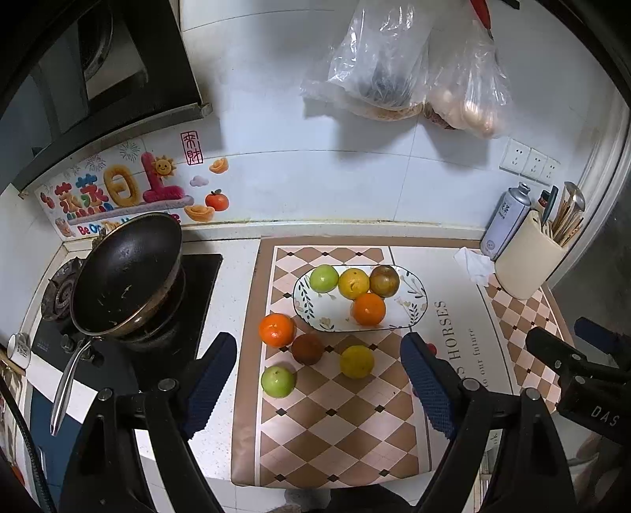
depth of the black wok at (126, 272) (inches):
17
the dark brown fruit at (308, 349) observed depth (inches):
15
deeper object, the checkered mat at (339, 434) vs the orange at (369, 309):
orange
the oval patterned plate at (414, 294) depth from viewpoint (inches):
19
camera depth of the green apple at (323, 278) (inches):
18
farther object (the yellow citrus at (354, 283) | the spot at (387, 432)):
yellow citrus at (354, 283)
